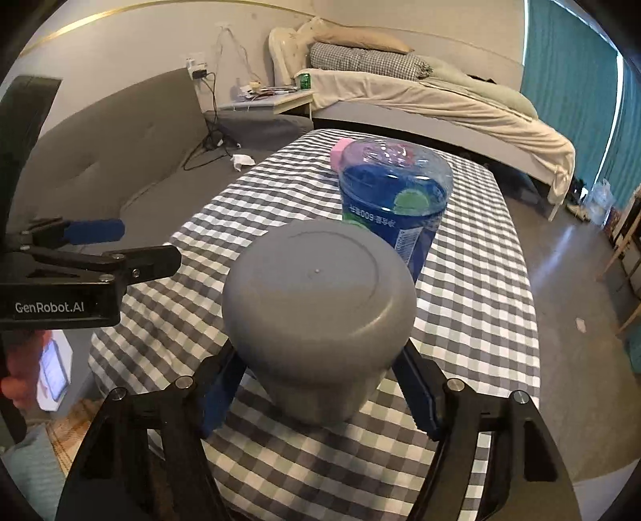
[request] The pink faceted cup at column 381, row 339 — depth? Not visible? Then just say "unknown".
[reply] unknown
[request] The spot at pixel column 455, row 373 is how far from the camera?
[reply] 14.3 centimetres
